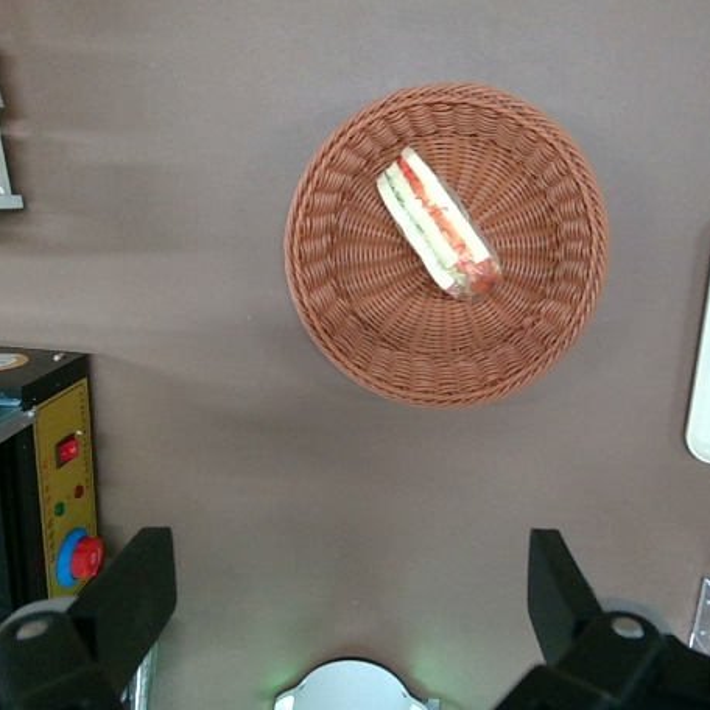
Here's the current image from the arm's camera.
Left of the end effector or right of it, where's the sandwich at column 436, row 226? Right, judging by the image.
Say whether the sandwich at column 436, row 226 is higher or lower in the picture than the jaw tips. The sandwich at column 436, row 226 is higher in the picture.
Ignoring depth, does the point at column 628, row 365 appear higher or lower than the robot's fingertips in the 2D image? In the 2D image, the point at column 628, row 365 appears higher than the robot's fingertips.
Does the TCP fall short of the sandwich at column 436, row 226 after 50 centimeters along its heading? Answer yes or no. No.
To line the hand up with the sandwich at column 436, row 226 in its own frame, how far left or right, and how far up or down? Move the gripper 4.3 centimeters right and 9.2 centimeters up.
